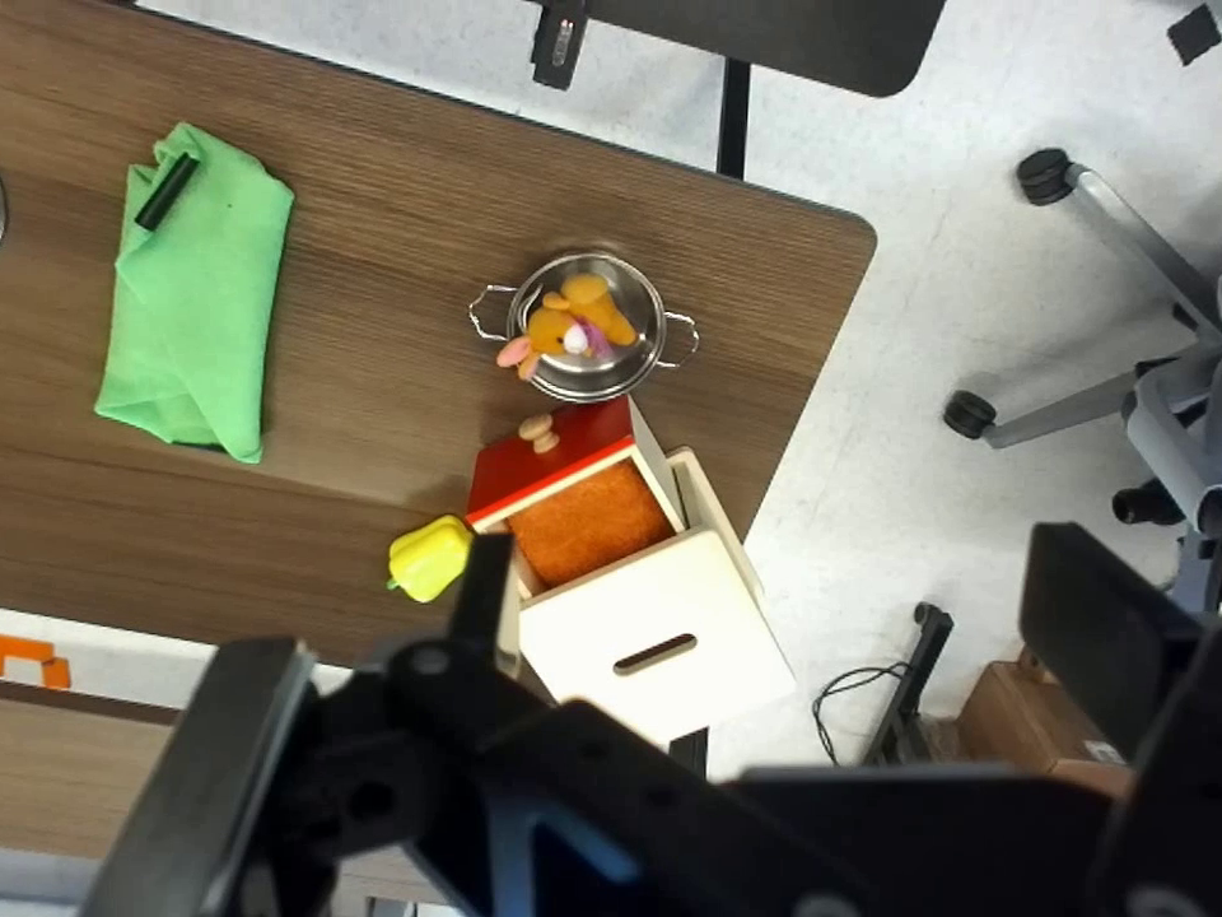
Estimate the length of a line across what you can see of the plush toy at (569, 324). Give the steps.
Physical size ≈ 7.7 cm
Endpoints: (497, 356), (615, 304)
Size in pixels = √((615 - 497)² + (356 - 304)²) = 129 px
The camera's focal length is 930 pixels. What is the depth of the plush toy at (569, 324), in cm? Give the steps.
Distance from the camera = focal length · physical size / size in pixels = 930 · 7.7 / 129 = 55.5 cm
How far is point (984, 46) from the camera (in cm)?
118.7
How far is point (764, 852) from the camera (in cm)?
7.4
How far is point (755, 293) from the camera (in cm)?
59.6
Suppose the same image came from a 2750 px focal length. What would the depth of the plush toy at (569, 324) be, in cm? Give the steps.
Distance from the camera = focal length · physical size / size in pixels = 2750 · 7.7 / 129 = 164.1 cm
